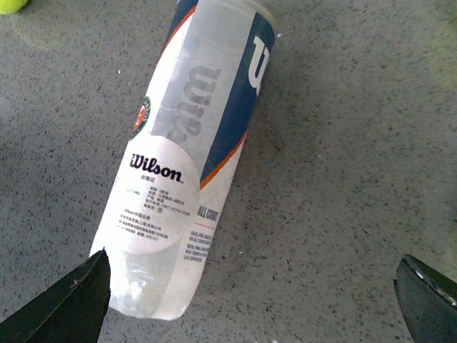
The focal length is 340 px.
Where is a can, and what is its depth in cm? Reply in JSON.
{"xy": [176, 172], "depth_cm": 20.1}
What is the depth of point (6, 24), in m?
0.373
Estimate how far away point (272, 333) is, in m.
0.233
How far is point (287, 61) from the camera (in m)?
0.275
